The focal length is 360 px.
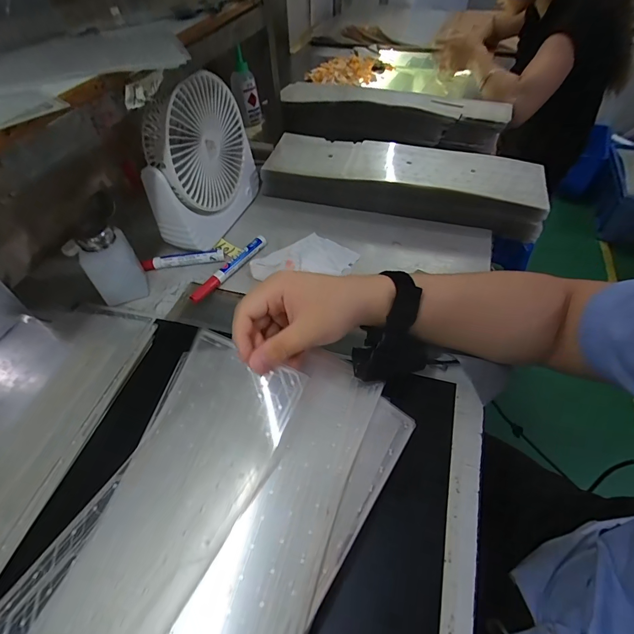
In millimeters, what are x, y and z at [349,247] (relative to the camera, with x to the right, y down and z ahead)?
(48, -104, 538)

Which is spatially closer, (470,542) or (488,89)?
(470,542)

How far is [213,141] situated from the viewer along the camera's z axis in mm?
489

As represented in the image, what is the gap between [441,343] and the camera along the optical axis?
1.241 feet

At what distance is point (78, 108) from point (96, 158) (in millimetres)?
403

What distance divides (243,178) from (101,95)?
0.287 metres

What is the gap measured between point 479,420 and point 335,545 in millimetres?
183

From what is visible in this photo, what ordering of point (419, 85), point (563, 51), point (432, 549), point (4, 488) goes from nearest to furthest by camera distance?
1. point (432, 549)
2. point (4, 488)
3. point (563, 51)
4. point (419, 85)

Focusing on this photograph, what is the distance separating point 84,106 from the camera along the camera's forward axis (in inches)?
11.25

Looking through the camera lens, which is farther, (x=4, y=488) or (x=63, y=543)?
(x=4, y=488)

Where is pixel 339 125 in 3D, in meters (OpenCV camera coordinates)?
(0.044, -0.380, 0.716)

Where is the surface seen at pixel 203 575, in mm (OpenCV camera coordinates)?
(-77, 176, 247)

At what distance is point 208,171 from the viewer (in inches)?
19.51

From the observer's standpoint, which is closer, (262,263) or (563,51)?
(262,263)

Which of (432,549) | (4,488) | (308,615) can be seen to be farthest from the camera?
(4,488)

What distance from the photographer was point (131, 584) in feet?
0.800

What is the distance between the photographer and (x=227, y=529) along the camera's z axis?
0.868 feet

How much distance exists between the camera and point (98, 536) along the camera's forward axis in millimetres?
261

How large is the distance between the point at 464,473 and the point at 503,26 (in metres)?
1.449

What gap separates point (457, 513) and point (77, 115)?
1.458 feet

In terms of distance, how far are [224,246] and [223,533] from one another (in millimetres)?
395

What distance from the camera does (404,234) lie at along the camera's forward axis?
550mm

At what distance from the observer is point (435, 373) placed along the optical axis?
1.285 ft
